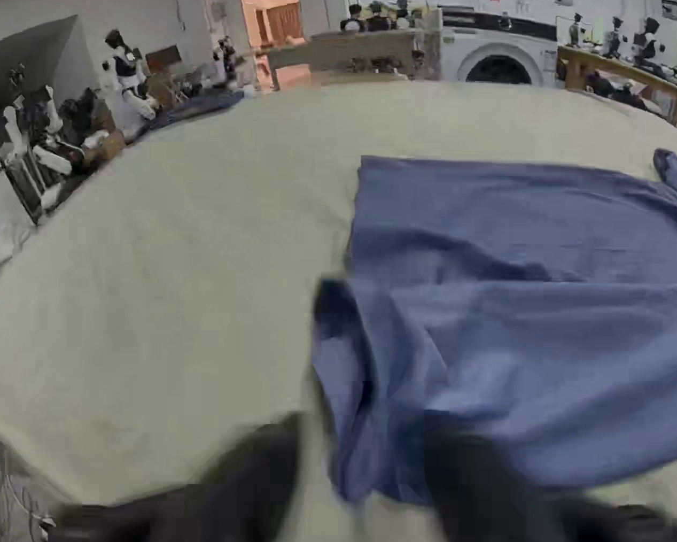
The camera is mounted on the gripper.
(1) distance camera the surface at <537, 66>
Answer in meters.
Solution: Estimated at 0.995 m.
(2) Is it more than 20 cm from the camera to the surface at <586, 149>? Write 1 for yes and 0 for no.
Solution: 1
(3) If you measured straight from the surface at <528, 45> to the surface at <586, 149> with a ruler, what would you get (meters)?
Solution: Around 1.097 m, point to point.
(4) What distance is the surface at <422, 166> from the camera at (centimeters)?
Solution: Approximately 31.1 cm.
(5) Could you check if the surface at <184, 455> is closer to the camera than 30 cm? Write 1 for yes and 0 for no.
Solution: 1
